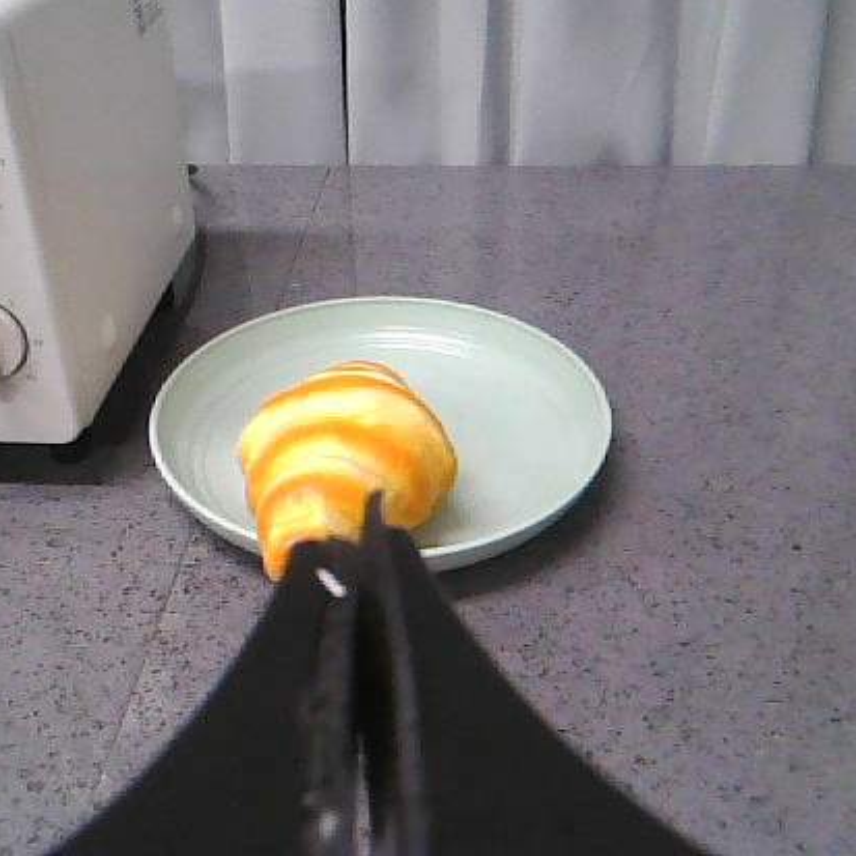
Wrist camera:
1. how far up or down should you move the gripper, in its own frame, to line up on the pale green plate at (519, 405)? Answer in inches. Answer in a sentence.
It's 4.9 inches down.
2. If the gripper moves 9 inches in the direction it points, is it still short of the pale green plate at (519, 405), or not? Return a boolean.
True
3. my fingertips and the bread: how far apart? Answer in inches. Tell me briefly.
9.7 inches from the fingertips.
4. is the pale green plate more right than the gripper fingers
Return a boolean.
True
